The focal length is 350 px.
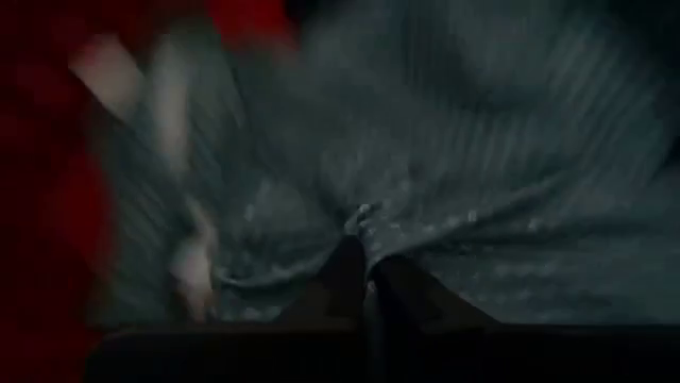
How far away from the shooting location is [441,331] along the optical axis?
0.054 m

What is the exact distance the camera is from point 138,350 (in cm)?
3.5

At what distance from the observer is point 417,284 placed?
73 mm

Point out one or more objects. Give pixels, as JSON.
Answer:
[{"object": "teal-green shirt", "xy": [468, 202]}]

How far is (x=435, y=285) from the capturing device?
7.3cm

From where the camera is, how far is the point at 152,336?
0.114 feet

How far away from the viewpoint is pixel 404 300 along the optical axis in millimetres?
68

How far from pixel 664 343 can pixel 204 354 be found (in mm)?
48

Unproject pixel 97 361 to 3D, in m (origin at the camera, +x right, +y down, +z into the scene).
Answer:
(-0.026, 0.017, 0.036)

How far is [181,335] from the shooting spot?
1.37 inches

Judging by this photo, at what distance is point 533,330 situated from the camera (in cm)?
3.6

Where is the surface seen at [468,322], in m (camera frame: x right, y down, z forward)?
(0.021, 0.022, 0.058)
